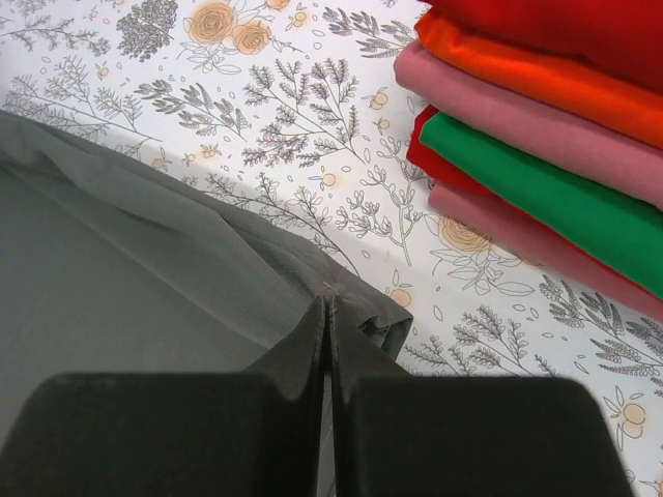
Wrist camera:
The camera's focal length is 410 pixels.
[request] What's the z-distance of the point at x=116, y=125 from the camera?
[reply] 12.7 in
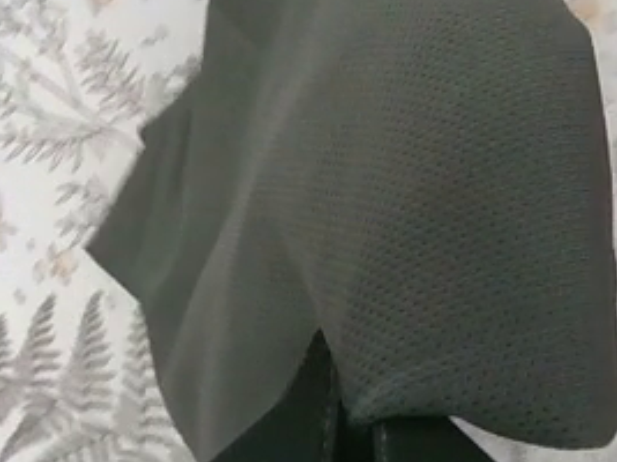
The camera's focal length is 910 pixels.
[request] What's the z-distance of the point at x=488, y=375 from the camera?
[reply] 4.2 in
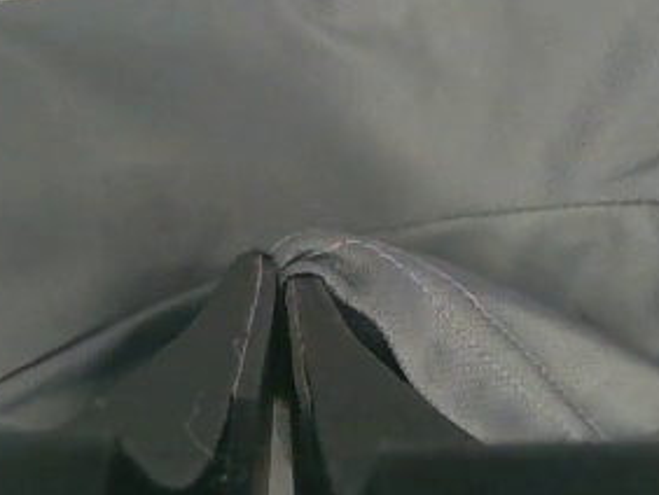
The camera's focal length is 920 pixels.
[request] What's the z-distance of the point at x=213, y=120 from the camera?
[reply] 7.8 in
